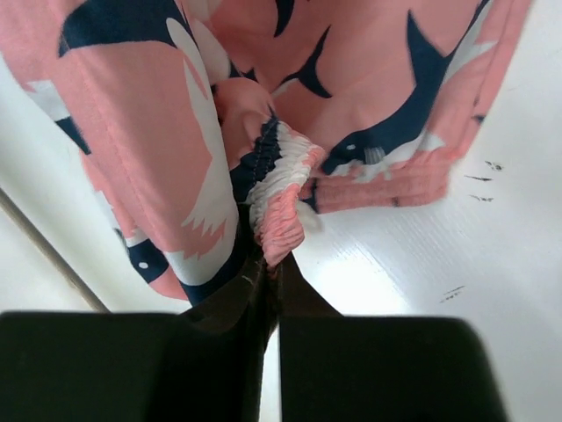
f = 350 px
Of the shorts at (264, 105) and the gathered elastic waistband at (281, 221), nearest the camera position is the gathered elastic waistband.
In this image, the depth of the spot at (471, 288) is roughly 10.1 inches.
The Euclidean distance from the gathered elastic waistband at (281, 221) to the shorts at (264, 105) measures 2.2 inches.
